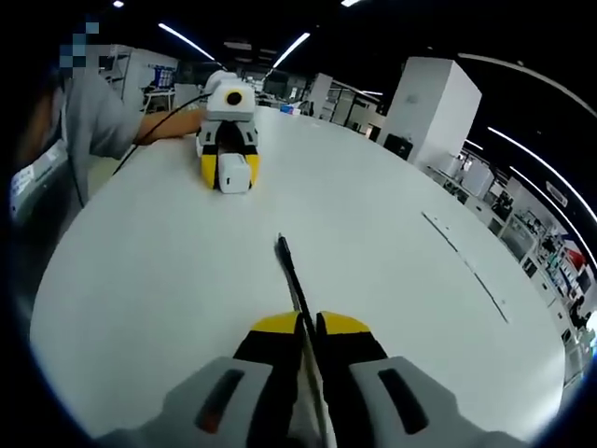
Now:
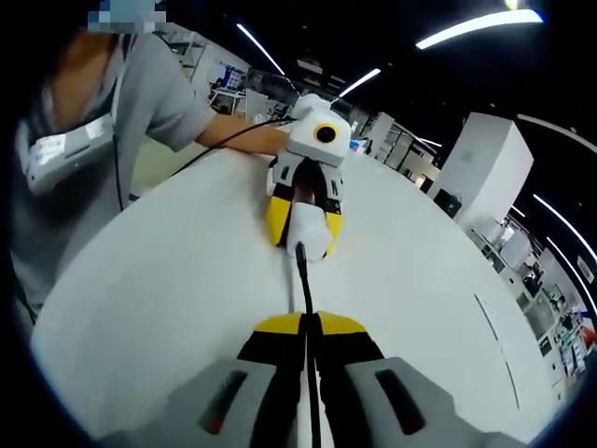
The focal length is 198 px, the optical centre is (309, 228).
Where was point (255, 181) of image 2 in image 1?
[190, 155]
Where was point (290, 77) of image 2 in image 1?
[221, 61]
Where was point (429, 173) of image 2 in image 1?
[376, 121]
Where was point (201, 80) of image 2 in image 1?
[133, 88]
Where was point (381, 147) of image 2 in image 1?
[323, 106]
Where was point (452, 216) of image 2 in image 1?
[405, 157]
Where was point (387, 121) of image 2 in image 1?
[326, 81]
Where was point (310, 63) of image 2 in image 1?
[237, 42]
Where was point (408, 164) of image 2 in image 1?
[354, 118]
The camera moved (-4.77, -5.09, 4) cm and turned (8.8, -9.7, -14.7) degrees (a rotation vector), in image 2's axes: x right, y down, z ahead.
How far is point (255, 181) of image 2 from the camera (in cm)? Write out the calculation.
Match in image 1: (190, 155)
Lens distortion: too large to triangulate
Estimated depth ≈ 28.4 cm
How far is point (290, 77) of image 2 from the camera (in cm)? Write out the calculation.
Match in image 1: (221, 61)
Lens distortion: too large to triangulate
Estimated depth ≈ 480.9 cm
